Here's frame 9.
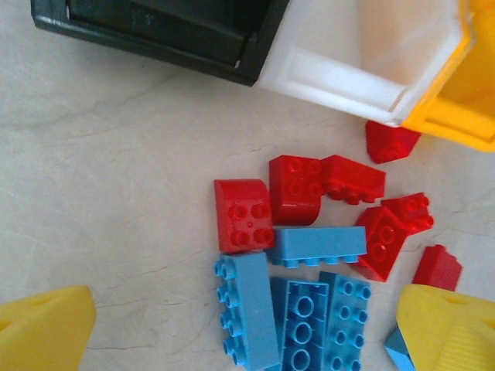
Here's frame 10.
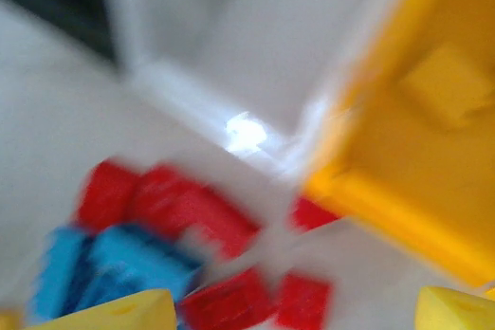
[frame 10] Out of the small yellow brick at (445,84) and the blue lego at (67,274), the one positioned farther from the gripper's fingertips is the blue lego.
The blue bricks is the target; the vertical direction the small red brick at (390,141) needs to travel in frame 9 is down.
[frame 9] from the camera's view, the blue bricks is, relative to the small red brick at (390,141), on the left.
